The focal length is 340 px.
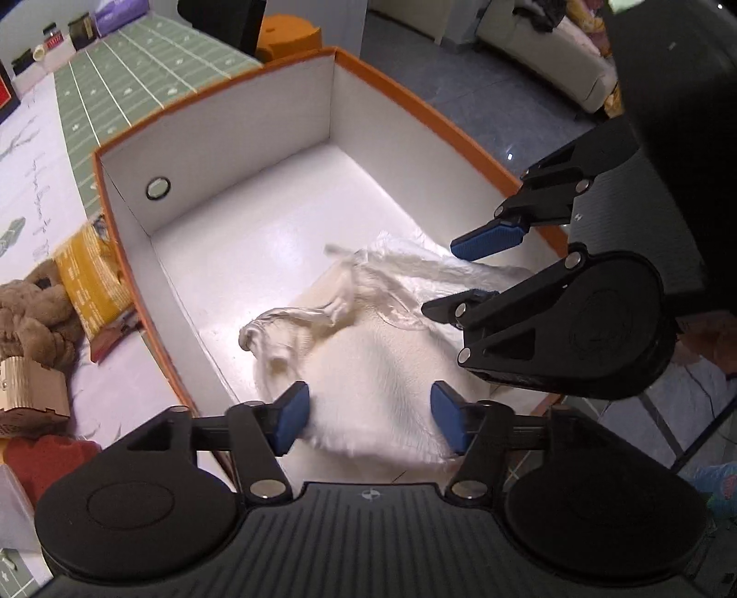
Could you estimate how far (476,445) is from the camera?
7.7 cm

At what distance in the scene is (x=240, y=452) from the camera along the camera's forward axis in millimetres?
73

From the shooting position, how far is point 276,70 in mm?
207

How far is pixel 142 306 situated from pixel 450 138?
0.210 m

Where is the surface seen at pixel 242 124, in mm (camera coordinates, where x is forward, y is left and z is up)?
(232, 101, 145)

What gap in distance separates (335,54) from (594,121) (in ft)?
8.170

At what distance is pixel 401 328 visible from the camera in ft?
0.598

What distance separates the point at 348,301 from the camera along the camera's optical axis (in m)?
0.167

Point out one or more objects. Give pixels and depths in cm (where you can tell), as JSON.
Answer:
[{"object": "yellow packet", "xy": [92, 280], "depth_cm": 19.6}, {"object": "cream towel", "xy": [382, 368]}, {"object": "white cloth", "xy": [460, 272], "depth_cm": 18.6}, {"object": "brown plush toy", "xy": [32, 317]}]

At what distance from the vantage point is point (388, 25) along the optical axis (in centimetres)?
192.7

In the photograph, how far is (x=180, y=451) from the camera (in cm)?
7.1

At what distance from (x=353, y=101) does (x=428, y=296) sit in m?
0.195

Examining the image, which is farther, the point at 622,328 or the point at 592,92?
the point at 592,92

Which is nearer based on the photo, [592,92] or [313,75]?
[313,75]

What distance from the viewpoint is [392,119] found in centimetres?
24.2

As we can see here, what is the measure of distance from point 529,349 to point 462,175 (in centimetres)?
15.3

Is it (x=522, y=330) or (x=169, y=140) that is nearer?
(x=522, y=330)

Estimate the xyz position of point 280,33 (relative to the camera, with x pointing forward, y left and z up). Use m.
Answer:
(0.730, 0.257, 0.787)
